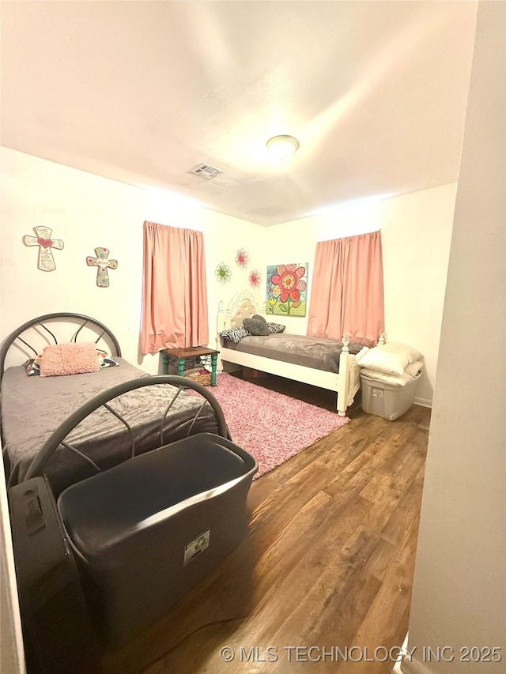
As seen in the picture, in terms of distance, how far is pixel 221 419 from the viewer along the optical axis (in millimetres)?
1491

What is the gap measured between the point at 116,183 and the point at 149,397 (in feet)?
7.99

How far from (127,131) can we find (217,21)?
42.6 inches

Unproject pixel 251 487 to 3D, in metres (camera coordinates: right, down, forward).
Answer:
(-0.01, 0.93, 1.61)

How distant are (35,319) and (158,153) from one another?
1833 mm

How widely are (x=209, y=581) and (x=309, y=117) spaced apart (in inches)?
99.7

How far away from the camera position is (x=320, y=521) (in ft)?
4.48

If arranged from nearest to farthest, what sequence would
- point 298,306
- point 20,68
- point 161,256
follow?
point 20,68, point 161,256, point 298,306

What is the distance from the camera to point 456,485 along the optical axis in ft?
2.16

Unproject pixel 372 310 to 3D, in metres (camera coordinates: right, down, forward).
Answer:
(1.45, -0.32, 3.14)

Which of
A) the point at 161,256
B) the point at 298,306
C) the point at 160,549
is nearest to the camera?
the point at 160,549

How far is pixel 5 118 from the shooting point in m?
1.78

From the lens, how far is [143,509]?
0.89 metres

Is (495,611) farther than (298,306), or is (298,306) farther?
(298,306)

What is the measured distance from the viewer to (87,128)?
1861 millimetres

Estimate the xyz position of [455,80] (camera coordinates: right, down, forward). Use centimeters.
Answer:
(106, -134, 136)

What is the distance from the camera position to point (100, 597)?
80 cm

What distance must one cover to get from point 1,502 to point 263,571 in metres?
1.08

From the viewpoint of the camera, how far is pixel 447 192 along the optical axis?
2604 mm

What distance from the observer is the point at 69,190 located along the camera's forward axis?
2.49 meters

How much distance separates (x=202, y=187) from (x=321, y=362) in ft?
7.46

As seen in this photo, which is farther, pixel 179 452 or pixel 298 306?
pixel 298 306

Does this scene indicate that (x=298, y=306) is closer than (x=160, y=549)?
No
